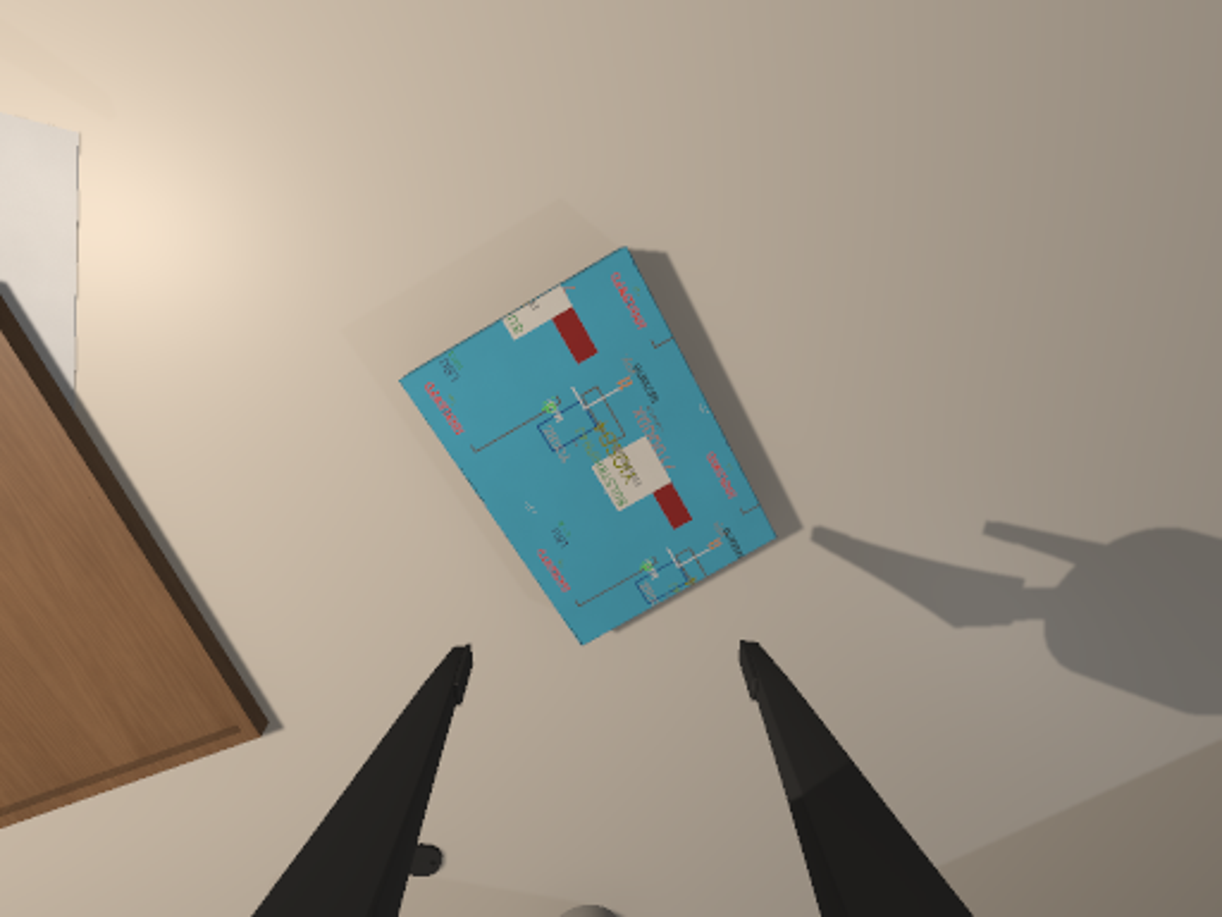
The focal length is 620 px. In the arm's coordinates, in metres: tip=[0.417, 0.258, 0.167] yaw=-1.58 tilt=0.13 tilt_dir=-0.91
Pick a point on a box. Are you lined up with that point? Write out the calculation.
Box: at (593, 447)
Where the gripper would land: (573, 474)
Offset right in the image ≈ 0.010 m
Offset up in the image ≈ 0.013 m
Image right, in the arm's axes = (cos(yaw), sin(yaw)) = (cos(-1.58), sin(-1.58)) = (-0.009, -1.000)
Image up, in the arm's axes = (-sin(yaw), cos(yaw)) = (1.000, -0.009)
Move = offset right * image right + offset up * image up = 0.010 * (-0.009, -1.000) + 0.013 * (1.000, -0.009) = (0.013, -0.010) m
Target = tip + move = (0.417, 0.258) + (0.013, -0.010) = (0.430, 0.248) m
Length of the move = sqrt(0.013^2 + (-0.010)^2) = 0.016 m
Lined up (within 0.02 m)? 0.016 < 0.02, so yes
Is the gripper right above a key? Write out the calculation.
Key: at (426, 860)
Where the gripper would land: (573, 474)
Offset right in the image ≈ -0.102 m
Offset up in the image ≈ -0.273 m
Image right, in the arm's axes = (cos(yaw), sin(yaw)) = (cos(-1.58), sin(-1.58)) = (-0.009, -1.000)
Image up, in the arm's axes = (-sin(yaw), cos(yaw)) = (1.000, -0.009)
Move = offset right * image right + offset up * image up = -0.102 * (-0.009, -1.000) + (-0.273) * (1.000, -0.009) = (-0.272, 0.104) m
Target = tip + move = (0.417, 0.258) + (-0.272, 0.104) = (0.145, 0.362) m
Length of the move = sqrt((-0.272)^2 + 0.104^2) = 0.291 m
Lined up (within 0.02 m)? 0.291 >= 0.02, so no
